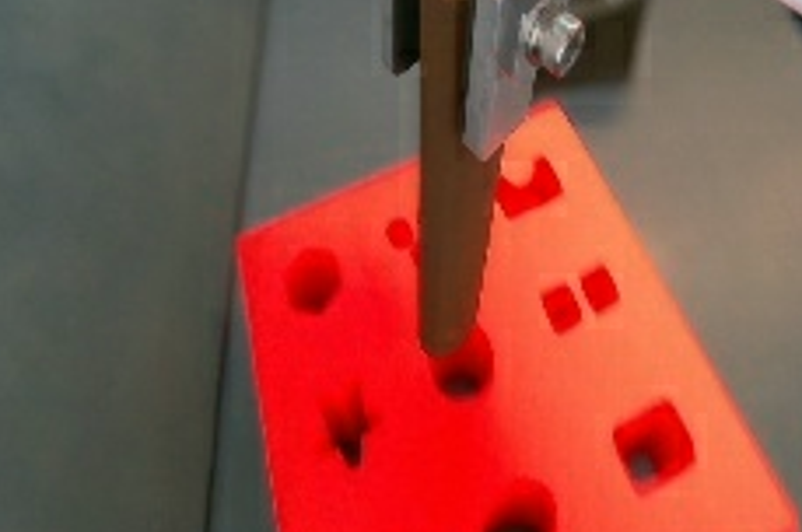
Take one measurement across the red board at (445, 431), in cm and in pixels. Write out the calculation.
True span: about 22.7 cm
Edges: (279, 503), (687, 328)
Apparent span = sqrt((687 - 279)^2 + (503 - 328)^2) = 444 px
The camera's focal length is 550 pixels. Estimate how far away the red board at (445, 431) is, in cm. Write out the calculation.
Distance from the camera = focal length * true span / apparent span = 550 * 22.7 / 444 = 28.1 cm
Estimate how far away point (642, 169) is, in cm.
41.8
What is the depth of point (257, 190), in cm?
43.2
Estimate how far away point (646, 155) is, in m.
0.425
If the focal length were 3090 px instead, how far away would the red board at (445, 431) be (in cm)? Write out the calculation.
Distance from the camera = focal length * true span / apparent span = 3090 * 22.7 / 444 = 158.0 cm
